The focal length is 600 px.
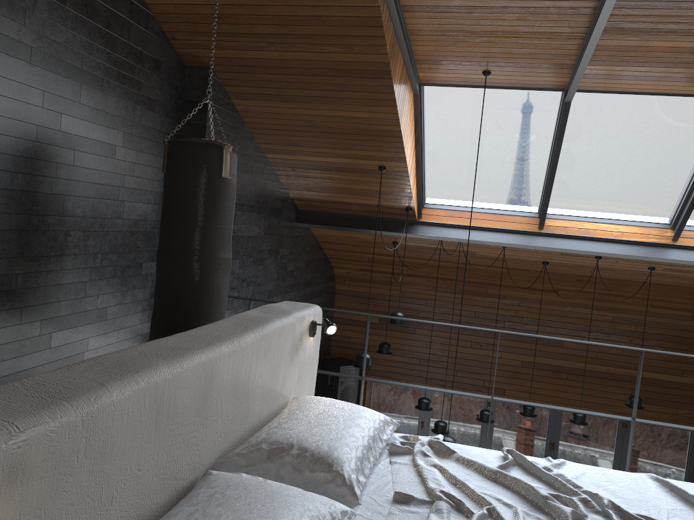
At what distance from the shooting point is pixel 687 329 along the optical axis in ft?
26.4

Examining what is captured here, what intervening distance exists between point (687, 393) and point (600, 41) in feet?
19.2

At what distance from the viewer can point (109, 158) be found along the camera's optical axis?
374 centimetres

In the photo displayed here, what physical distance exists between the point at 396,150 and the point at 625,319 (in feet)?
15.8

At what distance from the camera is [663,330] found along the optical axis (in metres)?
8.14

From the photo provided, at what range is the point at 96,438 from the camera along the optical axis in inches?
53.4

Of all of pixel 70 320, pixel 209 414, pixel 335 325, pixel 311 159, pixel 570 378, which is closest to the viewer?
pixel 209 414

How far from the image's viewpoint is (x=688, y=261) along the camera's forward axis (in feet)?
19.7

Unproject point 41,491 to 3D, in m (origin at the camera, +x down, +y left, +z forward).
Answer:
(0.47, 0.61, 1.20)

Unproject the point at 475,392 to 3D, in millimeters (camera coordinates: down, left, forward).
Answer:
(1947, -1870, 8749)

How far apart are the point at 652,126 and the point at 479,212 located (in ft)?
6.19

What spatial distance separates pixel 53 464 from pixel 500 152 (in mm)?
5408

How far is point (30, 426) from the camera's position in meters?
1.17

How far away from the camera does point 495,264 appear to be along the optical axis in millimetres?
7564

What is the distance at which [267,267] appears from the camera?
6.16 metres

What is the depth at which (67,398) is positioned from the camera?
4.31 ft

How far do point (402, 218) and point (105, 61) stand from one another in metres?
3.77

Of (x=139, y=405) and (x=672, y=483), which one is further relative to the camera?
(x=672, y=483)

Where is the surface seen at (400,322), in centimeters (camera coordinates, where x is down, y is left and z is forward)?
(68, -56, 638)

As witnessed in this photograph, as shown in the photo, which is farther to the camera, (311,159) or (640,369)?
(311,159)

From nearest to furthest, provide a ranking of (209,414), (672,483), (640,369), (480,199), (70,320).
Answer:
(209,414) → (672,483) → (70,320) → (640,369) → (480,199)

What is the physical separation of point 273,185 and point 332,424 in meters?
4.11
